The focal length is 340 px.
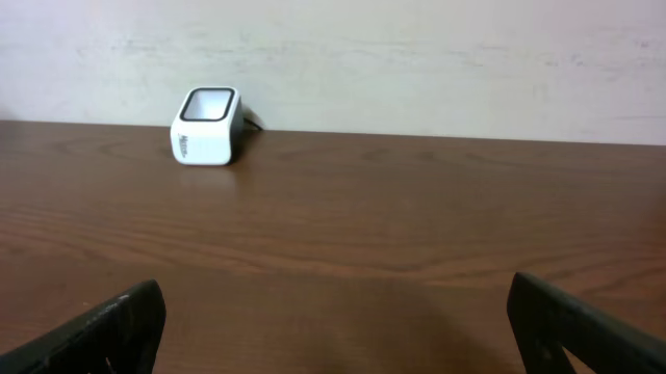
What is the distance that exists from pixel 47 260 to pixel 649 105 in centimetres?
84.0

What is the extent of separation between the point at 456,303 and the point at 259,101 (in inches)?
18.27

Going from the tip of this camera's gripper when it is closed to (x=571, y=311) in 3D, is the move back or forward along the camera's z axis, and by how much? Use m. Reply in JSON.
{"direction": "back", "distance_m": 0.023}

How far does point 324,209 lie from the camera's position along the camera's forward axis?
1.342 ft

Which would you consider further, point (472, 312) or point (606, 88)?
point (606, 88)

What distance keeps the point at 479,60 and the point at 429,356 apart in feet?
1.49

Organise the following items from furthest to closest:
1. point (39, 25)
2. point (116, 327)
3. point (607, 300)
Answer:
1. point (39, 25)
2. point (607, 300)
3. point (116, 327)

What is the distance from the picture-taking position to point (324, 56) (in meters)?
0.55

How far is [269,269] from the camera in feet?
1.06

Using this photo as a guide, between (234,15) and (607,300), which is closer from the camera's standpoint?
(607,300)

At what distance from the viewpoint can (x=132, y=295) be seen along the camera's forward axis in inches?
3.27

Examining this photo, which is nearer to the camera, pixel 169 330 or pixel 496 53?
pixel 169 330

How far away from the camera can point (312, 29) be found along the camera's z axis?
20.89 inches

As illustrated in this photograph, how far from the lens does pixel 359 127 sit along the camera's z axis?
60.4 cm

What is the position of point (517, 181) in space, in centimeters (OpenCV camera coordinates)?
(25.7, -0.6, 45.9)

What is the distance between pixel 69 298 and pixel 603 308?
0.46 metres

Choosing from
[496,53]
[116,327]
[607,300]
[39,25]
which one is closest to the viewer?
[116,327]

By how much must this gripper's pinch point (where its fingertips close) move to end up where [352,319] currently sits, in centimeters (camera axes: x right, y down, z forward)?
(1.8, 7.5, 18.1)

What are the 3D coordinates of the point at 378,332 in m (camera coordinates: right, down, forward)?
(0.038, 0.116, 0.265)

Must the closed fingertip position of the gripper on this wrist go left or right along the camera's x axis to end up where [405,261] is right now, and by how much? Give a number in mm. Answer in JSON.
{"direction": "right", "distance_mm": 75}

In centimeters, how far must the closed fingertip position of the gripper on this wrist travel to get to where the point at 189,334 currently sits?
22.0

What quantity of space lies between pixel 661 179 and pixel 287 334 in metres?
0.54

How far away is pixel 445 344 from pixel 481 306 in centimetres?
5.2

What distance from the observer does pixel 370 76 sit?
0.56 meters

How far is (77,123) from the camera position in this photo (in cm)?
66.4

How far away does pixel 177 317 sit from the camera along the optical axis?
279 mm

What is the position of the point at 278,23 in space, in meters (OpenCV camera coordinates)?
(-0.081, -0.257, 0.531)
